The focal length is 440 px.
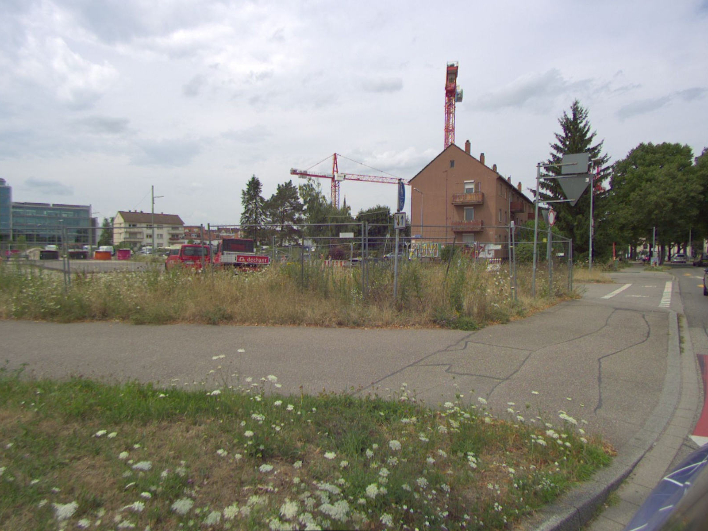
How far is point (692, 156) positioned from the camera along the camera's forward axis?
2646 inches

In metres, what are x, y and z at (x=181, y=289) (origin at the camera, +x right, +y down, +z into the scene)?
(-3.34, 0.45, 8.32)

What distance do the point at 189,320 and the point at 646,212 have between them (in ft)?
211

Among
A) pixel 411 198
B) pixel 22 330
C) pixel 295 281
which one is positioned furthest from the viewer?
pixel 411 198

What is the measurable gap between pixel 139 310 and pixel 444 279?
20.9 feet

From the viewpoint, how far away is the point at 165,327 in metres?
7.83

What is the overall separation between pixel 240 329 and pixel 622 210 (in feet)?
215

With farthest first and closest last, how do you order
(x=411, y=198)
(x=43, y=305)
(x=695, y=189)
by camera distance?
(x=695, y=189) → (x=411, y=198) → (x=43, y=305)

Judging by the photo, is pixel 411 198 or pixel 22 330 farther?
pixel 411 198

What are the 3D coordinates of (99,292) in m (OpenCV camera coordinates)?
(-5.24, 0.53, 8.73)

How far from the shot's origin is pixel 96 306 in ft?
28.6

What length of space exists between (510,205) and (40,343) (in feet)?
174

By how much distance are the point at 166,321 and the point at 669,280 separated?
91.3 feet

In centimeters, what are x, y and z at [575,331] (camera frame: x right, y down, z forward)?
(397, 115, 821)

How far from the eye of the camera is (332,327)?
26.3 feet

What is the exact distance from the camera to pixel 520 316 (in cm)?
960

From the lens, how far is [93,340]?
677 centimetres

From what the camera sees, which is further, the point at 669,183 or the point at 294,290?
the point at 669,183

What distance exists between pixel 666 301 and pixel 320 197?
2344 inches

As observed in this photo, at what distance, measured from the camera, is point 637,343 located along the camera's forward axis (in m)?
7.57

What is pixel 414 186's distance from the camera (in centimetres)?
5079

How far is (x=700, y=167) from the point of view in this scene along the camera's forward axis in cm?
6529

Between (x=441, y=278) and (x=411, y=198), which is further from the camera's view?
(x=411, y=198)
